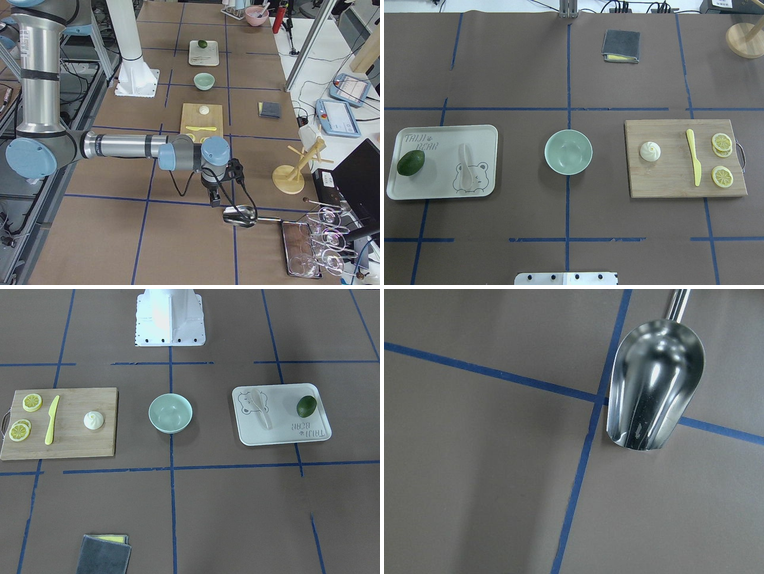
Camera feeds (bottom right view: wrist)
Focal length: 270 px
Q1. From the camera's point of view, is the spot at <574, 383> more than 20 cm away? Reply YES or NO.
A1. YES

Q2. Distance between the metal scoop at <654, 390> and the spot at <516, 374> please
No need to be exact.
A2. Just about 17 cm.

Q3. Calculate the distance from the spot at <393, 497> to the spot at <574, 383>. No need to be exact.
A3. ~26 cm

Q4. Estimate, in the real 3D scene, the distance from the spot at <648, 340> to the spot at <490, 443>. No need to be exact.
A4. Around 22 cm.

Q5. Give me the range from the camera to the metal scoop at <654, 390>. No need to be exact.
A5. 31 cm.

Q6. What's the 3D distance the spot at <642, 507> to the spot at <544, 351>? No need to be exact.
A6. Looks like 22 cm.

